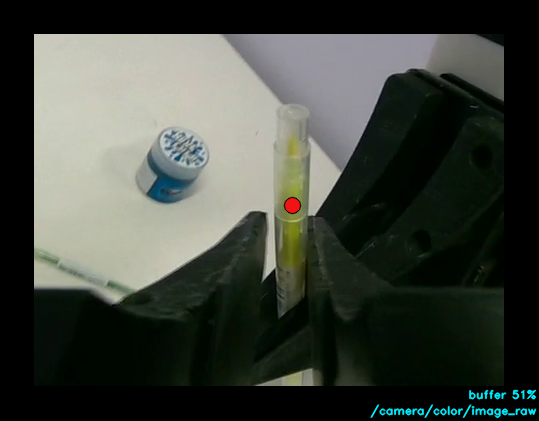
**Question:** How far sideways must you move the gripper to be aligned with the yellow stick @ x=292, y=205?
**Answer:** right: 4mm

